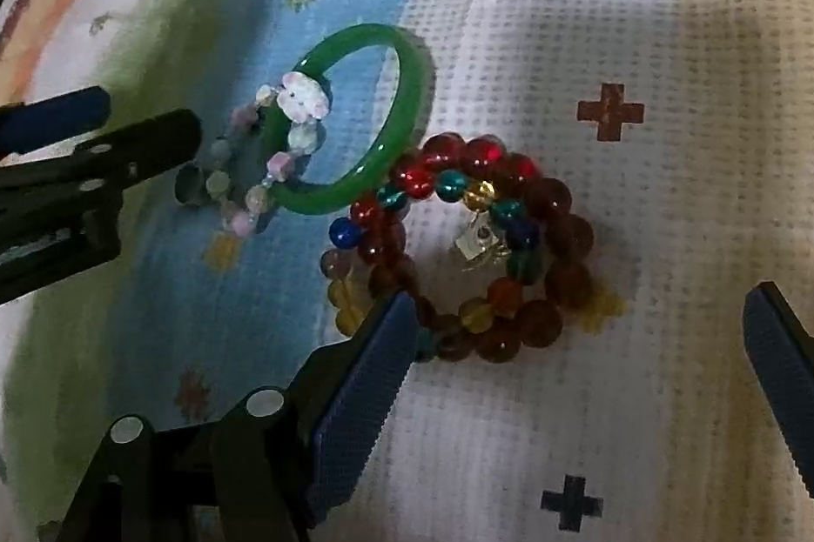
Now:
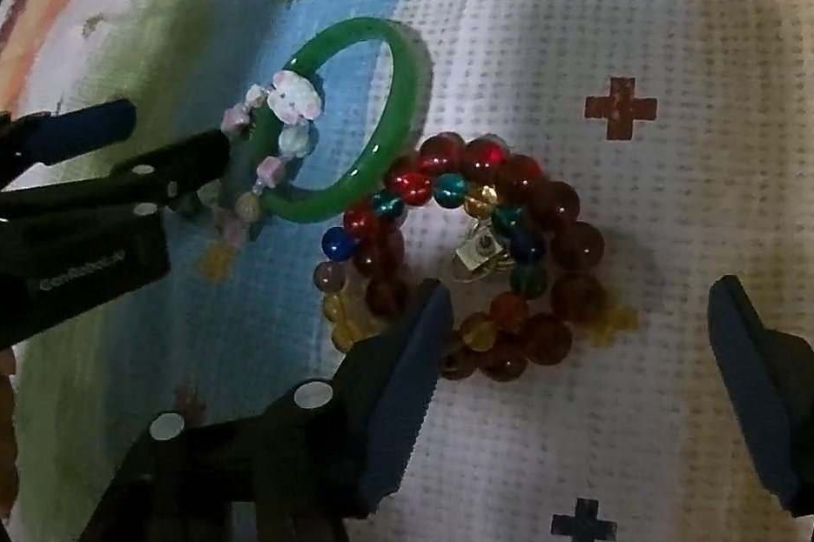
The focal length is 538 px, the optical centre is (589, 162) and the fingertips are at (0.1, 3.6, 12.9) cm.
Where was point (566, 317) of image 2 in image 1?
[559, 303]
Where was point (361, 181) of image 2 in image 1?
[367, 176]
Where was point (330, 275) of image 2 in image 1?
[336, 262]
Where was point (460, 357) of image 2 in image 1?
[458, 338]
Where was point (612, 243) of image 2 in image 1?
[601, 235]
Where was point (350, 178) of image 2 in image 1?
[356, 173]
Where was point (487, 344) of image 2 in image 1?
[484, 326]
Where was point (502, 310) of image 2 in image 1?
[499, 294]
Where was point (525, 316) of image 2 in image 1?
[520, 301]
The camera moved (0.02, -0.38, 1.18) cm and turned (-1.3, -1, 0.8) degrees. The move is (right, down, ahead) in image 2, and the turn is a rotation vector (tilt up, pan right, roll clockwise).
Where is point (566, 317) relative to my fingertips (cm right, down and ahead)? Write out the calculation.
Match in image 1: (559, 303)
Lens distortion: small
With the camera's turn undone = (559, 303) rotated by (1.3, 1, -0.8) degrees = (570, 290)
Disparity in y = 290 - 317 = -27 px
Pixels from centre = 290 - 162 = 128 px
Depth = (focal length * move down - pixels from centre * move ahead) / disparity = (538 * (-0.38) - 128 * 1.18) / (-27) = (-204.44 - 151.04) / (-27) = -355.48 / (-27) = 13.2 cm
Right of the camera = (x - centre x) * depth / focal length = (566 - 589) * 13.2 / 538 = -0.6 cm
Down from the camera = (y - centre y) * depth / focal length = (317 - 162) * 13.2 / 538 = 3.8 cm
Offset = (right, down, depth) - fingertips = (-0.6, 3.8, 13.2) - (0.1, 3.6, 12.9) = (-0.7, 0.2, 0.3) cm
Between the fingers? yes
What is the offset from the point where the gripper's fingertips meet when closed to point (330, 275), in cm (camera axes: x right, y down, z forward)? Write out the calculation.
Match in image 1: (336, 262)
Lens distortion: significant, but it mostly cancels in the depth
With the camera's turn undone = (336, 262) rotated by (1.3, 1, -0.8) degrees = (350, 252)
Disparity in y = 252 - 275 = -23 px
Pixels from centre = 252 - 162 = 90 px
Depth = (focal length * move down - pixels from centre * move ahead) / disparity = (538 * (-0.38) - 90 * 1.18) / (-23) = (-204.44 - 106.2) / (-23) = -310.64 / (-23) = 13.5 cm
Right of the camera ≈ -7.2 cm
Down from the camera ≈ 3.2 cm
Offset = (right, down, depth) - fingertips = (-7.2, 3.2, 13.5) - (0.1, 3.6, 12.9) = (-7.3, -0.4, 0.6) cm
Between the fingers? no
